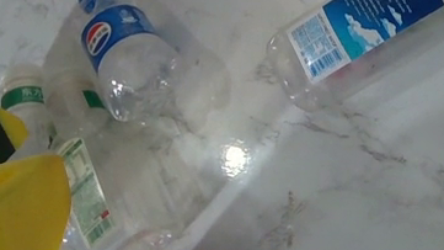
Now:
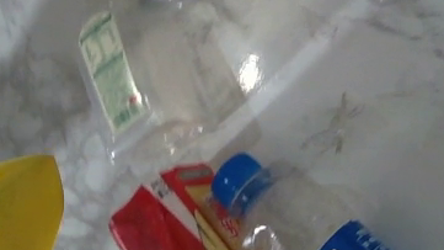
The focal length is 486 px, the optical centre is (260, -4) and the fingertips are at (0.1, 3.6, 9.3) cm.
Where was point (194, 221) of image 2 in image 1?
out of view
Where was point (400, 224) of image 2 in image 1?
out of view
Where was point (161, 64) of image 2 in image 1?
[130, 179]
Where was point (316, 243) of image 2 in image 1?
out of view
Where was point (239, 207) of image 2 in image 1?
out of view
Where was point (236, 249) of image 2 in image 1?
out of view
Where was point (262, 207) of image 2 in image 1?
out of view
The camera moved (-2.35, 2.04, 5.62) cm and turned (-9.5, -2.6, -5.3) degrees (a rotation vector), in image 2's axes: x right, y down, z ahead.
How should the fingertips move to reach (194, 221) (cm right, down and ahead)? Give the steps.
In image 1: out of view, so can't triangulate
Depth: about 25.5 cm
Right of the camera = (x - centre x) * depth / focal length = (194 - 260) * 25.5 / 486 = -3.5 cm
Down from the camera = (y - centre y) * depth / focal length = (221 - (-4)) * 25.5 / 486 = 11.8 cm
Offset = (right, down, depth) - fingertips = (-3.5, 11.8, 25.5) - (0.1, 3.6, 9.3) = (-3.6, 8.2, 16.2) cm
Between the fingers? no
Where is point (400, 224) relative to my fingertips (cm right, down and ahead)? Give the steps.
In image 1: out of view, so can't triangulate
Depth: about 25.3 cm
Right of the camera: about 7.4 cm
Down from the camera: about 12.0 cm
Offset = (right, down, depth) - fingertips = (7.4, 12.0, 25.3) - (0.1, 3.6, 9.3) = (7.3, 8.4, 16.0) cm
Between the fingers? no
